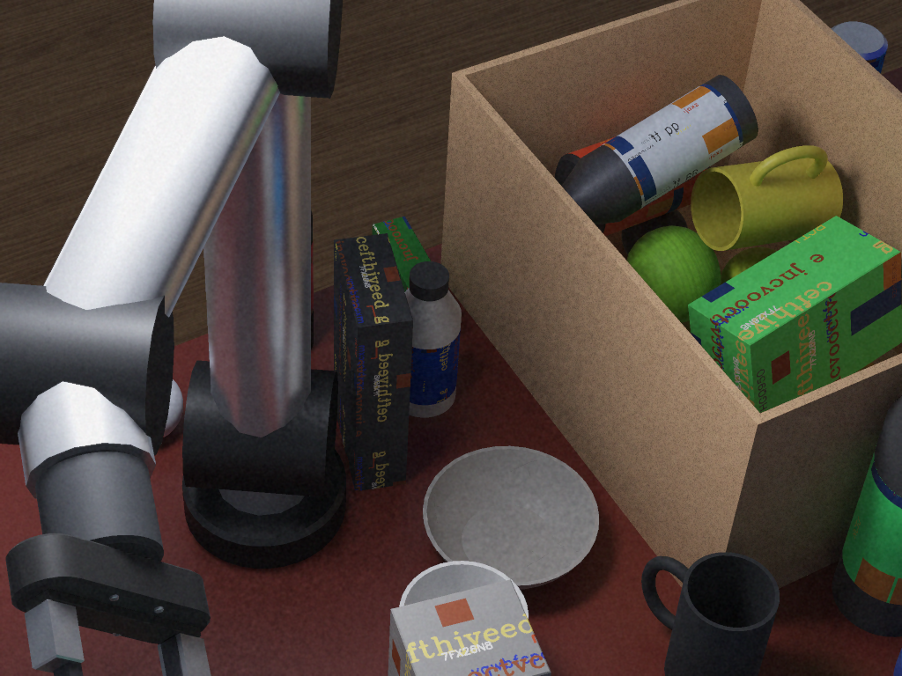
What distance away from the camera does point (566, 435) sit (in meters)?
1.48

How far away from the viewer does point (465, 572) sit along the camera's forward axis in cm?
130.2

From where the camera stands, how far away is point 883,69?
115.77 inches

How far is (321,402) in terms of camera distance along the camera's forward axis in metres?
1.32

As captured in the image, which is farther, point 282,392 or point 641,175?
point 641,175

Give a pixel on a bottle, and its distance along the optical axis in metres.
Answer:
[662,151], 1.455 metres

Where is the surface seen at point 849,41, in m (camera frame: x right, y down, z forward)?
(0.346, -0.257, 1.635)

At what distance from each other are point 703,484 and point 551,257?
0.21 m

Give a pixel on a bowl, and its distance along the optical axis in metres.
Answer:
(512, 513), 1.426 metres

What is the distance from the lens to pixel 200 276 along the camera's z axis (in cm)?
255.9

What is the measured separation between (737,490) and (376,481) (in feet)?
0.99

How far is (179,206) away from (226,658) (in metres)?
0.40

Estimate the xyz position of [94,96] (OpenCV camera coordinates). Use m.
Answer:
(-0.532, -0.361, 2.809)

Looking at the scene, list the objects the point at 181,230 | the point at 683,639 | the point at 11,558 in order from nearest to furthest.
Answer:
the point at 11,558
the point at 181,230
the point at 683,639

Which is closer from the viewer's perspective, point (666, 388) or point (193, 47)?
point (193, 47)

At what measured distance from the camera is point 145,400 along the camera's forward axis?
1.03 metres

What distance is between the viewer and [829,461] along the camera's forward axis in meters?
1.30

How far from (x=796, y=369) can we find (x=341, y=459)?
353 mm

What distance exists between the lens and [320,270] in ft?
8.46
